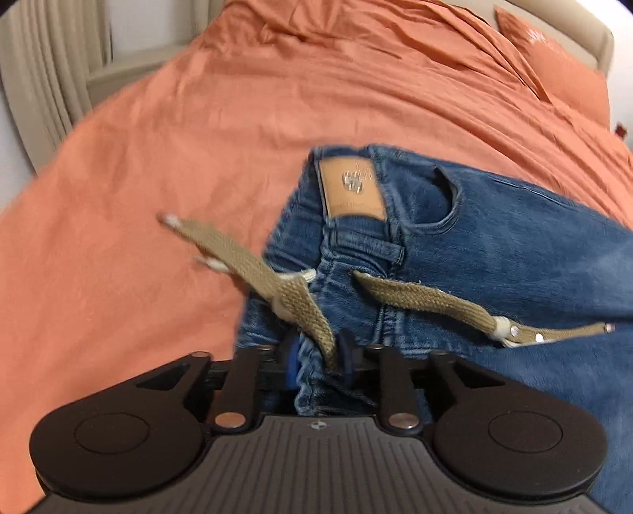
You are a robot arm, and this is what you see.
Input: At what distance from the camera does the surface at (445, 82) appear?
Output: ~48.8 cm
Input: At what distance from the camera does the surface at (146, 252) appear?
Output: ~17.6 cm
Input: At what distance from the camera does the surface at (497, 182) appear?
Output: ~22.9 cm
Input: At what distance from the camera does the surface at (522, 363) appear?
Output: ~13.6 cm
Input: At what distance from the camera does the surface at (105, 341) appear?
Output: ~13.5 cm
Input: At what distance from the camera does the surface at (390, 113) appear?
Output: ~32.2 cm
